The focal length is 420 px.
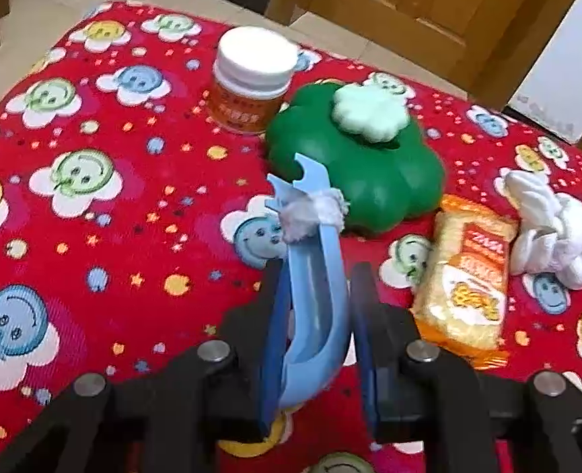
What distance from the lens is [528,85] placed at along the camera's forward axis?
49.24 inches

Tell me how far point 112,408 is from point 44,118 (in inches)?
6.34

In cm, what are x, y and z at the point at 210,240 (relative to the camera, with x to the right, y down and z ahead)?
(-3.2, 0.2, 16.5)

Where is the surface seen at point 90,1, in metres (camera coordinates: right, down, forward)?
(-0.756, -0.812, 1.198)

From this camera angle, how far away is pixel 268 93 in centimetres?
19.0

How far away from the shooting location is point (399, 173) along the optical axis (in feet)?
0.622

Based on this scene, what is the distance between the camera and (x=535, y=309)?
190 millimetres

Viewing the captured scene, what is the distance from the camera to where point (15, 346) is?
0.115 meters

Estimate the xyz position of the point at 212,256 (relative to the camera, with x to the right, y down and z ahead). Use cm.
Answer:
(-3.1, 0.8, 16.1)

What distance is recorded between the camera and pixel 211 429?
0.067m

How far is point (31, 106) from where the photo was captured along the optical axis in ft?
0.566

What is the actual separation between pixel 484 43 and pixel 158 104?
5.187 feet

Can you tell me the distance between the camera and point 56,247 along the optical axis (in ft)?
0.462

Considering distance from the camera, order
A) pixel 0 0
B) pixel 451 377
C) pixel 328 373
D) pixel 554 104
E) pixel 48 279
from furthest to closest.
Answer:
pixel 554 104 > pixel 0 0 > pixel 48 279 > pixel 328 373 > pixel 451 377

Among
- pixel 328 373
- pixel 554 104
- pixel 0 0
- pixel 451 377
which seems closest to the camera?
pixel 451 377

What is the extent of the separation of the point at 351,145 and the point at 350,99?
2.4 cm

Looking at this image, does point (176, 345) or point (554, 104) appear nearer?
point (176, 345)

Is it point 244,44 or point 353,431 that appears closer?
point 353,431

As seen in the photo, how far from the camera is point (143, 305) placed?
141 mm

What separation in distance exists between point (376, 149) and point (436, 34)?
5.032 feet

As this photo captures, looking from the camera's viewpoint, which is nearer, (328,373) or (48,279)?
(328,373)

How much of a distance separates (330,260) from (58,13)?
1490mm

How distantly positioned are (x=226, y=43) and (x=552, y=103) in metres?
1.522
